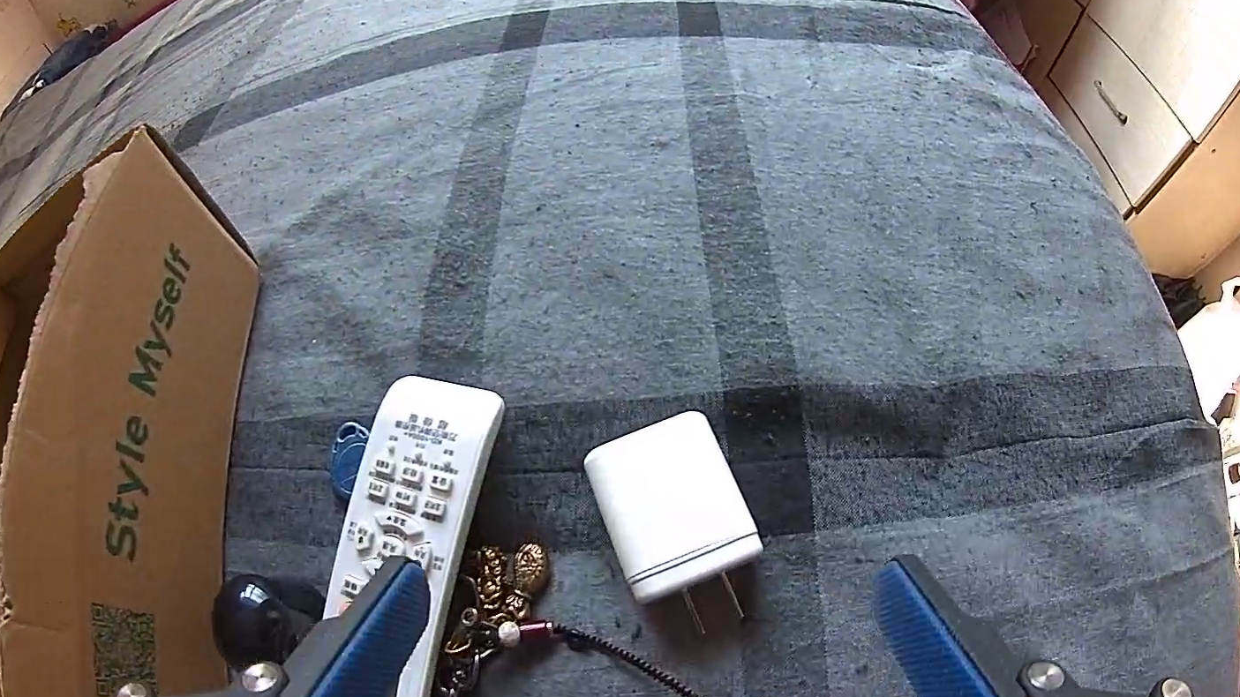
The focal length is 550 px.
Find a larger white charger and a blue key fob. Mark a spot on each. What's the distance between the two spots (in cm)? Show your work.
Larger white charger: at (671, 503), depth ≈ 16.1 cm
Blue key fob: at (349, 459), depth ≈ 18.6 cm
Difference in the image plane ≈ 12.3 cm
Depth difference = 18.6 − 16.1 = 2.5 cm
Straight-line distance = √(difference in the image plane² + depth difference²) = √(12.3² + 2.5²) = 12.6 cm
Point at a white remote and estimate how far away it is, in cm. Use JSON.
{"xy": [415, 490], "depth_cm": 16.9}
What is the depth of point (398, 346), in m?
0.20
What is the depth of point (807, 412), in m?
0.19
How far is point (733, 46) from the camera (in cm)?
28.2
